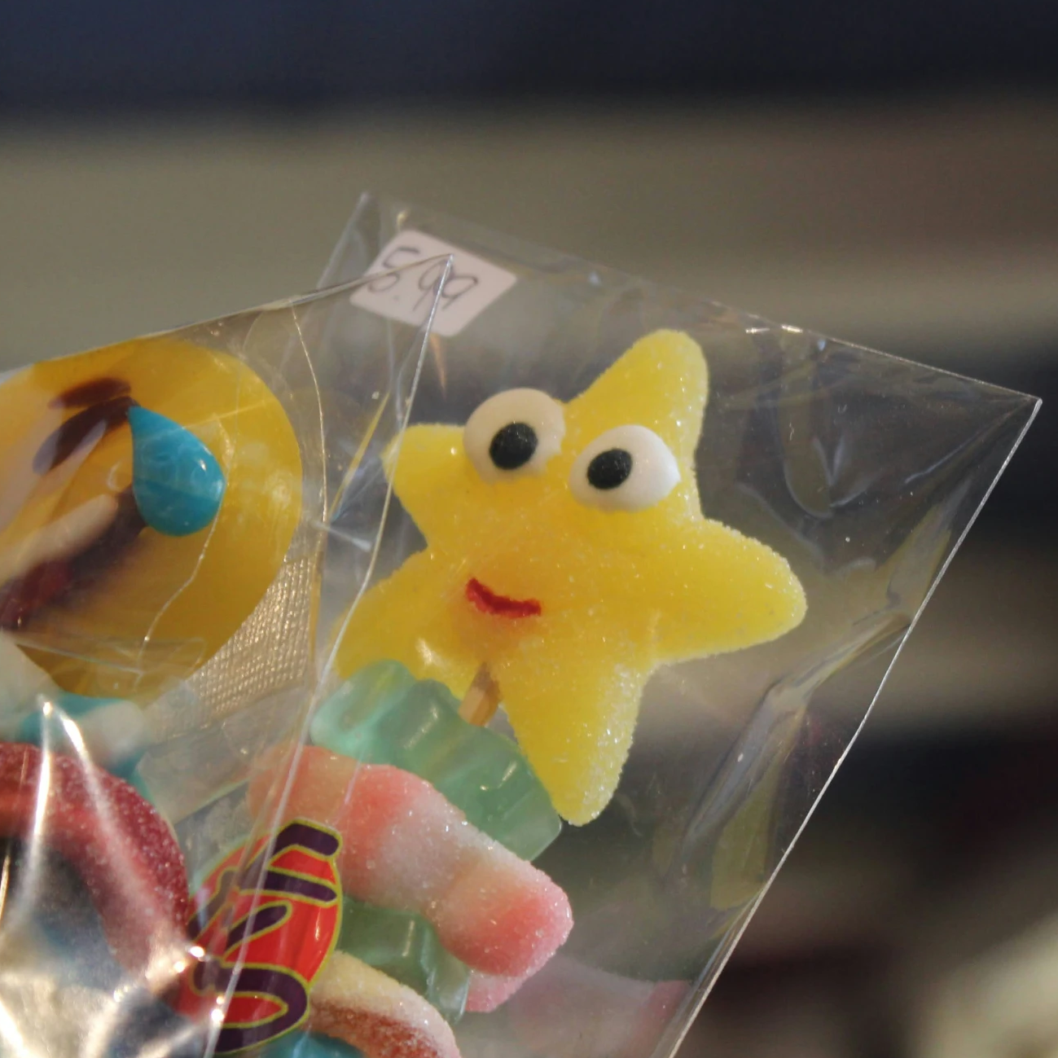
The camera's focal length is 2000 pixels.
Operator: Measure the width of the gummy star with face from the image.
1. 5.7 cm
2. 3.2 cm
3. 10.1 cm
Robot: 1
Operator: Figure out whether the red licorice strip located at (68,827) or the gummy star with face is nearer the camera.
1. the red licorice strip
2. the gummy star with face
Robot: 1
